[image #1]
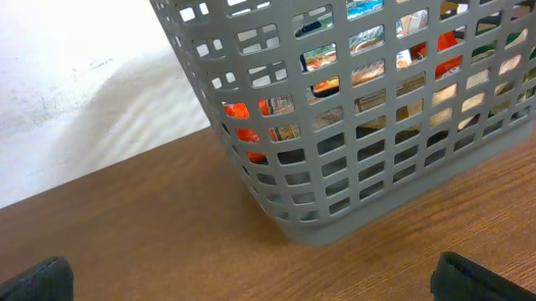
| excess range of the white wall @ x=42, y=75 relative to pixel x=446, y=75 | 24 cm. |
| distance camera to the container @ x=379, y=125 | 27 cm. |
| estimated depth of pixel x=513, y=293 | 7 cm. |
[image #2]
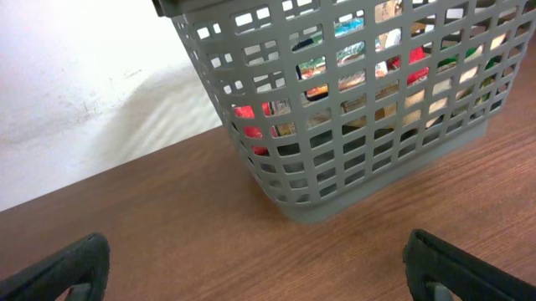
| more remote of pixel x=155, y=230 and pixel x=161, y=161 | Pixel x=161, y=161. |
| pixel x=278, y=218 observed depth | 35 cm. |
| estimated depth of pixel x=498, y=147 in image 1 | 36 cm. |
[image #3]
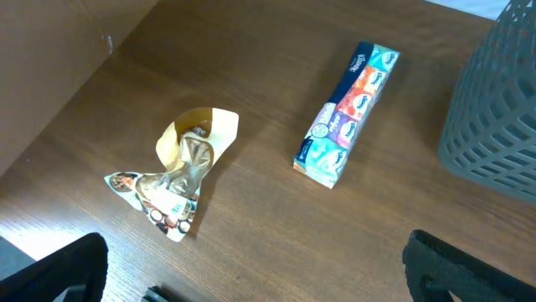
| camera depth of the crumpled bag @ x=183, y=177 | 42 cm. |
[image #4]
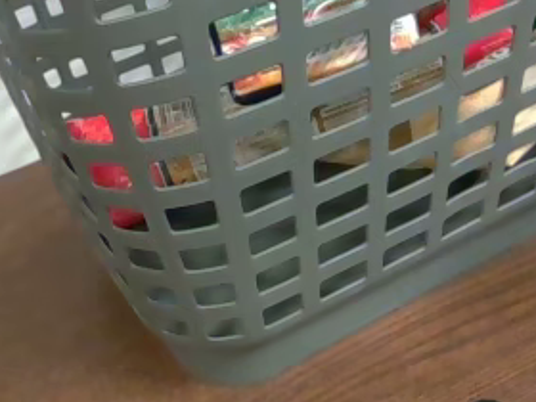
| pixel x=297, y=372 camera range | 33 cm. |
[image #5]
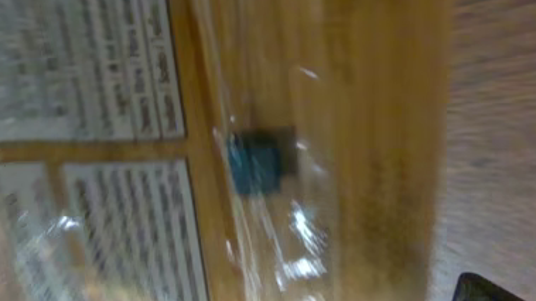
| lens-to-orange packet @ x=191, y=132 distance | 6 cm. |
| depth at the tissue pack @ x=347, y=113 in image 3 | 43 cm. |
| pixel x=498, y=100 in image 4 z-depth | 31 cm. |
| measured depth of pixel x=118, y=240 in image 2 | 39 cm. |
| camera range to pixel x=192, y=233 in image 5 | 7 cm. |
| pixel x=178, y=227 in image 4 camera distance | 26 cm. |
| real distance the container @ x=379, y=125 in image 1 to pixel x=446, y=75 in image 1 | 7 cm. |
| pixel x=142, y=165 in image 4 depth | 23 cm. |
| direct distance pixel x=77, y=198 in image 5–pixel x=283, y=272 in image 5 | 3 cm. |
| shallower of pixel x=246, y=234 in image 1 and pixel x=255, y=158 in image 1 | Pixel x=255, y=158 in image 1. |
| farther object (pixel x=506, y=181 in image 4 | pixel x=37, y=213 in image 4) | Pixel x=37, y=213 in image 4. |
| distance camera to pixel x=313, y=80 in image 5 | 6 cm. |
